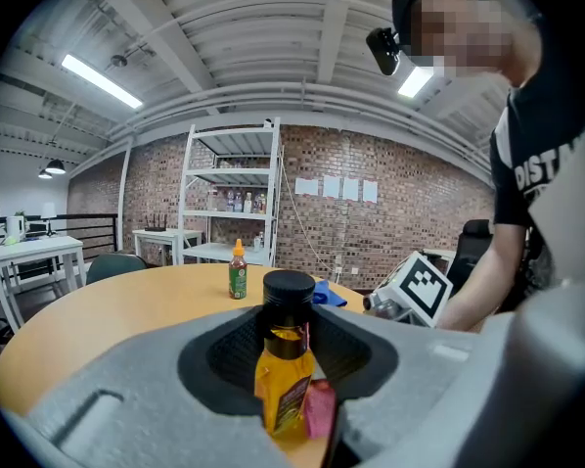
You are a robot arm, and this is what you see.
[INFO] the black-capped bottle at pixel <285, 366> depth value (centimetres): 9
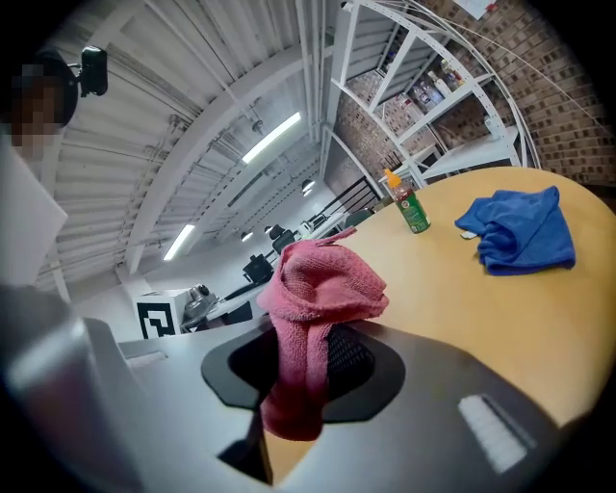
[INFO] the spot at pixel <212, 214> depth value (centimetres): 354
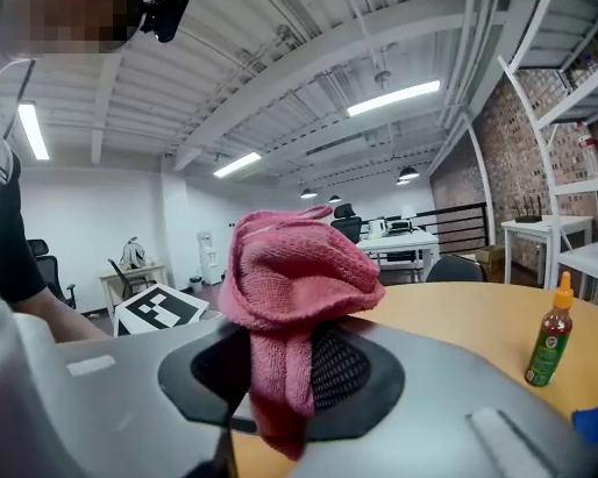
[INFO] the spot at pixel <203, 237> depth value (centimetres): 377
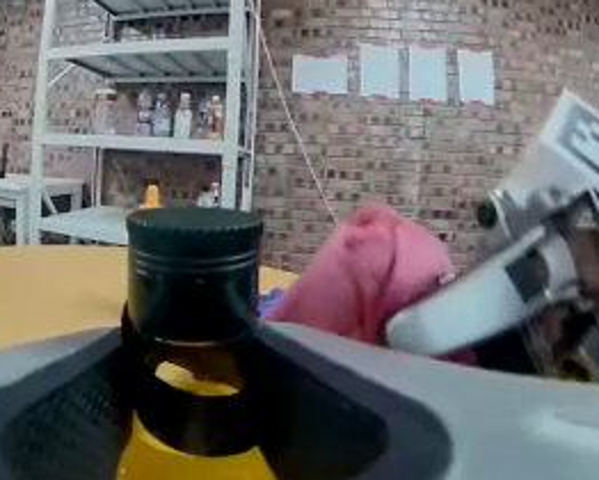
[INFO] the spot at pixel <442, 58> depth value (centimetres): 180
